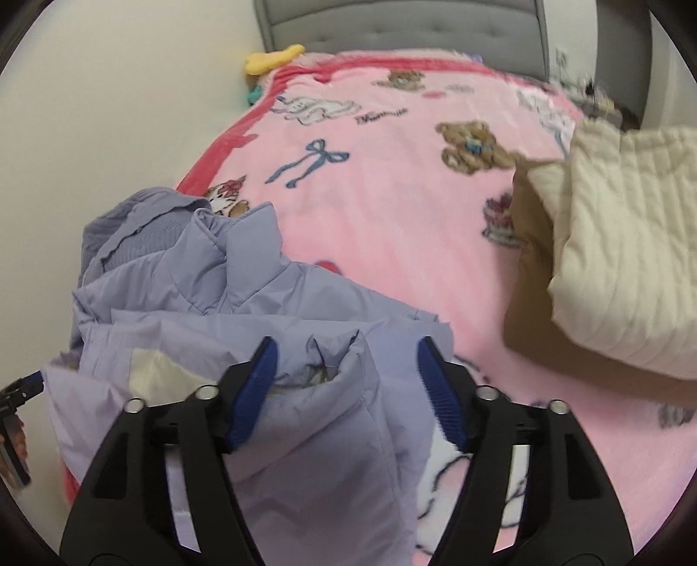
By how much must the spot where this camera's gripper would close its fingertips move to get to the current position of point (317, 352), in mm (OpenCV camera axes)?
(-24, 22, 73)

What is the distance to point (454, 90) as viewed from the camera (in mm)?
651

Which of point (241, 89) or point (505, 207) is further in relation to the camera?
point (241, 89)

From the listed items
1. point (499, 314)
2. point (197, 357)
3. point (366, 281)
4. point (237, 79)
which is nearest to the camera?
point (197, 357)

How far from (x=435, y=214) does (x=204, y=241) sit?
0.321 meters

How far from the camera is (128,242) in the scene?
317mm

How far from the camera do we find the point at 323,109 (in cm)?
69.0

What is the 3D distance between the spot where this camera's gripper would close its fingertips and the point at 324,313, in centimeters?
14.6

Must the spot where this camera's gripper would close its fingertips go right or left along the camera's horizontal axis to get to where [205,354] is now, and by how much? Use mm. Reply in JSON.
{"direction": "left", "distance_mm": 118}

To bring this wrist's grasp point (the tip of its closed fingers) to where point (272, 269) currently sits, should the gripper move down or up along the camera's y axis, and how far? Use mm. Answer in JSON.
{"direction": "up", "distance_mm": 45}

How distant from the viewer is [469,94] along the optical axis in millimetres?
618

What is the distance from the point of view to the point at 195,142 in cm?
82.9

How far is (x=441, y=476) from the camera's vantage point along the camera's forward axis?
18.8cm

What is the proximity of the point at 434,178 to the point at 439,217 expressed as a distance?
9.7 cm

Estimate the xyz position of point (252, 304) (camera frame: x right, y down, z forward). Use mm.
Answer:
(-104, 31, 283)

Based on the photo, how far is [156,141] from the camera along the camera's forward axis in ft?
2.125

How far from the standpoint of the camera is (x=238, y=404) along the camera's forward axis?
0.068 m

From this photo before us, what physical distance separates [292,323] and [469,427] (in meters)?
0.176

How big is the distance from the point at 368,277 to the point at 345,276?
0.029 meters

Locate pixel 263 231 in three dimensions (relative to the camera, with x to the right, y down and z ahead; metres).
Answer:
(-0.097, -0.053, 0.300)

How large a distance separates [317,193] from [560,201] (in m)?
0.368

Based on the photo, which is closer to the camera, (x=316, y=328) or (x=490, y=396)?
(x=490, y=396)

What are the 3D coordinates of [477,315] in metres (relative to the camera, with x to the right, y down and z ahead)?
(0.148, 0.044, 0.276)

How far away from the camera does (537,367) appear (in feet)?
0.732

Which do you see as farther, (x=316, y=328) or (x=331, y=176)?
(x=331, y=176)

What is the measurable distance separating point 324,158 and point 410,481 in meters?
0.544

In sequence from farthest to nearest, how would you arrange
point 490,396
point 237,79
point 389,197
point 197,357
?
point 237,79 → point 389,197 → point 197,357 → point 490,396
